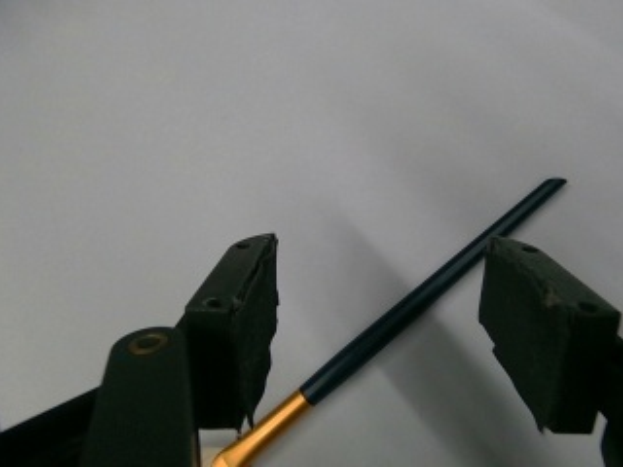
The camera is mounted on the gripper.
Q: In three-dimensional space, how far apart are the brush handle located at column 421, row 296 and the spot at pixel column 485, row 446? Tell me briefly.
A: Somewhere around 4.6 cm.
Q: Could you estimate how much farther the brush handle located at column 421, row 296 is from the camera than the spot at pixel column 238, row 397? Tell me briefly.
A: About 5.8 cm further away.
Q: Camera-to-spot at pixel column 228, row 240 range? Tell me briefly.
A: It's 16.0 cm away.
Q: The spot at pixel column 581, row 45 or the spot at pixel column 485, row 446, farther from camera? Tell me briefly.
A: It's the spot at pixel column 581, row 45.
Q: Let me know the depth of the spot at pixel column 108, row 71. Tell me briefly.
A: Looks like 20.7 cm.
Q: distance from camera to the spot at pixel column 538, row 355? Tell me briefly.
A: Maybe 7.4 cm.
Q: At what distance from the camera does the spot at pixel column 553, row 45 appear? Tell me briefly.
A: That's 15.0 cm.
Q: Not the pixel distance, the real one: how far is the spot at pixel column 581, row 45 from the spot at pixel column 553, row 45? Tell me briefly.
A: Somewhere around 0.9 cm.
